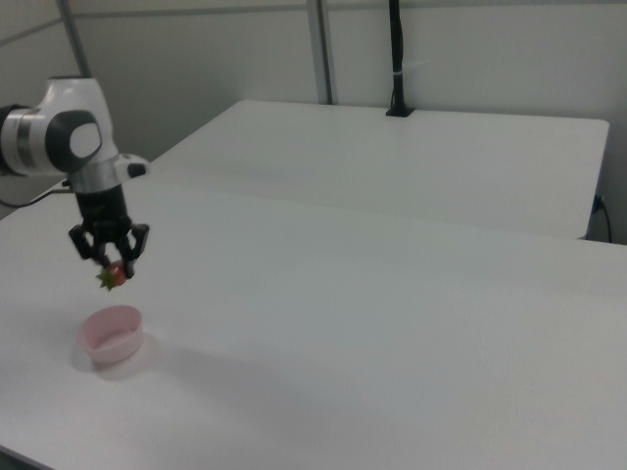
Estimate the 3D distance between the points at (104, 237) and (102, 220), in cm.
5.1
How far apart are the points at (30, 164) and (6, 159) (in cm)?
3.6
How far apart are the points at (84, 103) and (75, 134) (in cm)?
7.1
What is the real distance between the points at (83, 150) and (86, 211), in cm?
14.5
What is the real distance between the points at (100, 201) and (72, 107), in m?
0.166
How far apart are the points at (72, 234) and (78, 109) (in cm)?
24.7
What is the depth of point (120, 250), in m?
1.027
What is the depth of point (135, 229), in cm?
102.0
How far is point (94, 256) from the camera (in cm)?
104.9
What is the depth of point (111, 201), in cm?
98.1
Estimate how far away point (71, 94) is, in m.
0.878
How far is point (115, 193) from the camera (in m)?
0.984
